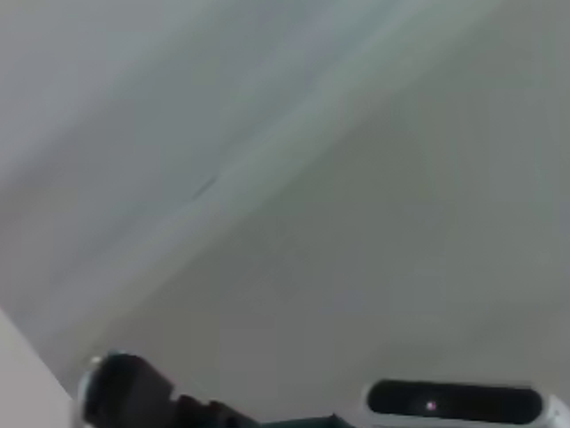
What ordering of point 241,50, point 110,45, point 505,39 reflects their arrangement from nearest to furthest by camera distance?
point 110,45, point 241,50, point 505,39

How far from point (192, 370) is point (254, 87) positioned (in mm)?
556

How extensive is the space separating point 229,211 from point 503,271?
0.384 m

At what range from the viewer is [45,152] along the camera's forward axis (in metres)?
0.865

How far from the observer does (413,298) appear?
58.03 inches

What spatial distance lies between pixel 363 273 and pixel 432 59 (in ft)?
1.006

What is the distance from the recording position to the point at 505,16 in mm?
1429

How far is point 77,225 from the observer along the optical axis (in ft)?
3.510

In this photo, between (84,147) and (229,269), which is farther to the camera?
(229,269)

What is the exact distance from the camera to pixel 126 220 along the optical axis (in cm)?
115.6

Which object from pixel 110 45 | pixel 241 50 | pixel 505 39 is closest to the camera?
pixel 110 45

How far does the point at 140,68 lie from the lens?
839 millimetres

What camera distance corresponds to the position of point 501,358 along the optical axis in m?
1.471

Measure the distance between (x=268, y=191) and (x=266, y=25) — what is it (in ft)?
1.751

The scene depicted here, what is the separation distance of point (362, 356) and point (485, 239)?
0.764ft

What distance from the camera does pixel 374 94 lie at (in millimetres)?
1406

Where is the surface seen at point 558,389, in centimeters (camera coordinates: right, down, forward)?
(37.2, 24.0, 146.9)

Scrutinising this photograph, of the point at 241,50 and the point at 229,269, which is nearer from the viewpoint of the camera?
the point at 241,50

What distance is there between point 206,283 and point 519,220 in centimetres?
43.7

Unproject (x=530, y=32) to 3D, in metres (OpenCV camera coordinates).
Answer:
(0.329, -0.244, 1.431)

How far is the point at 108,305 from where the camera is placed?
56.22 inches

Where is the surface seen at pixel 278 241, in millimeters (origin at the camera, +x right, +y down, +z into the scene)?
(-9, 38, 1481)
